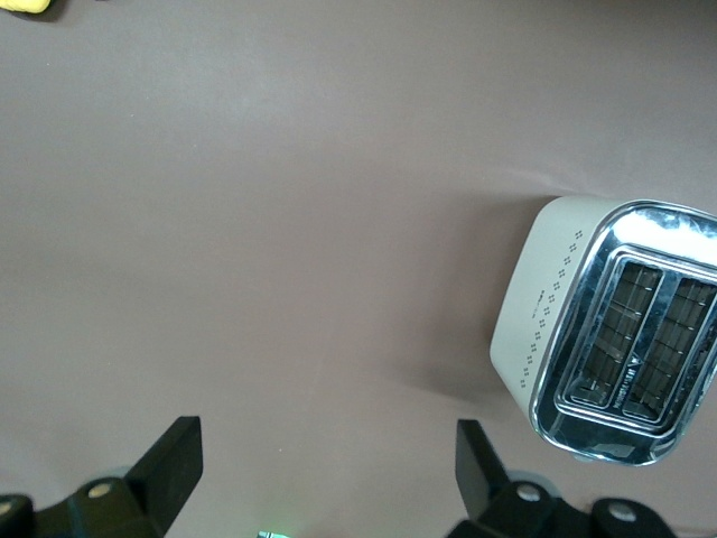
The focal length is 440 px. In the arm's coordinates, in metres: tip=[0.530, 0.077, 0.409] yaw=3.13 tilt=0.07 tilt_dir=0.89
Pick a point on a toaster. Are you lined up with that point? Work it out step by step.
Toaster: pixel (610, 332)
Where the gripper would land: (363, 262)
Offset right in the picture: about 0.245 m
Offset up in the picture: about -0.047 m
Picture right, in the arm's axes = (cos(yaw), sin(yaw)) = (cos(3.13), sin(3.13)) = (-1.000, 0.012)
Picture up, in the arm's axes = (-sin(yaw), cos(yaw)) = (-0.012, -1.000)
Move = offset right * picture right + offset up * picture up = 0.245 * (-1.000, 0.012) + (-0.047) * (-0.012, -1.000) = (-0.244, 0.050) m
New position = tip + move = (0.530, 0.077) + (-0.244, 0.050) = (0.286, 0.127) m
Length of the move = sqrt((-0.244)^2 + 0.050^2) = 0.249 m
Lined up (within 0.02 m)? 0.249 >= 0.02, so no
